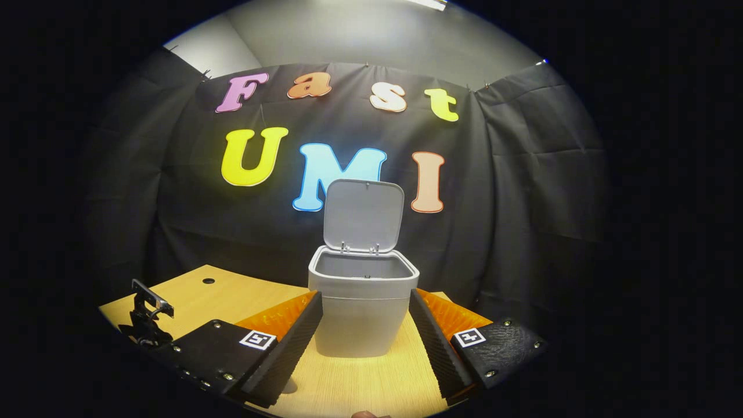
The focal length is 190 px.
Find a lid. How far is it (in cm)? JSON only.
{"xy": [362, 201], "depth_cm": 44.1}
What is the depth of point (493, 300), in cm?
66.7
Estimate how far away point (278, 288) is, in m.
0.58
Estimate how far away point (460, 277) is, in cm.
78.2
